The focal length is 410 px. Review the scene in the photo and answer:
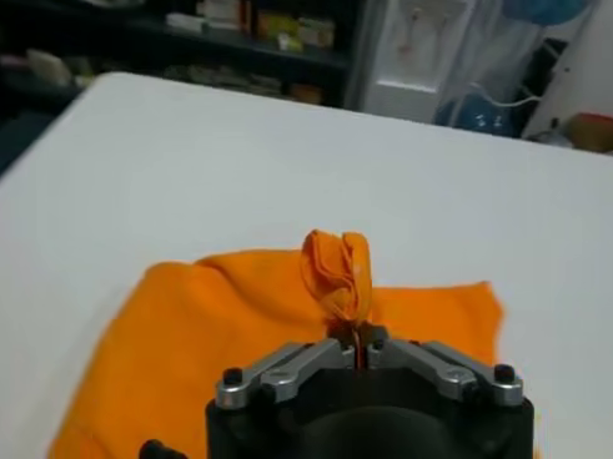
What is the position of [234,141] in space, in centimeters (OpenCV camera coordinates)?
(-8.7, -10.7, 51.2)

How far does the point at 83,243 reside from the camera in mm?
368

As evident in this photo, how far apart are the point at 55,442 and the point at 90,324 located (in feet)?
0.28

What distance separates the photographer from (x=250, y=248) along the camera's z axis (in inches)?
15.31

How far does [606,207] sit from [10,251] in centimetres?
67.8

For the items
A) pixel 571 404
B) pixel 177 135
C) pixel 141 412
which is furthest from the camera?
pixel 177 135

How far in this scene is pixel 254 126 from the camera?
545mm

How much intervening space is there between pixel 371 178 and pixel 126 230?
0.27 meters

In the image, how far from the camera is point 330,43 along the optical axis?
1.67 meters

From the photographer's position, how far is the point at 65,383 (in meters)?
0.28

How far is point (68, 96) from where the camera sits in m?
1.74

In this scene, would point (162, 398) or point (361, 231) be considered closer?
point (162, 398)

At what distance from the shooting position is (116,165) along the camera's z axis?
450 mm

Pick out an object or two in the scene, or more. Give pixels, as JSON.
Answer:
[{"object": "T-shirt", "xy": [338, 268]}]

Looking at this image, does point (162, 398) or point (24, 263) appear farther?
point (24, 263)

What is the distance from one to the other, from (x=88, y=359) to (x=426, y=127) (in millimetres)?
524

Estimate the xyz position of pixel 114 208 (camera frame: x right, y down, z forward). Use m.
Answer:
(-0.182, -0.019, 0.404)

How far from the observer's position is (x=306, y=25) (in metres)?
1.64
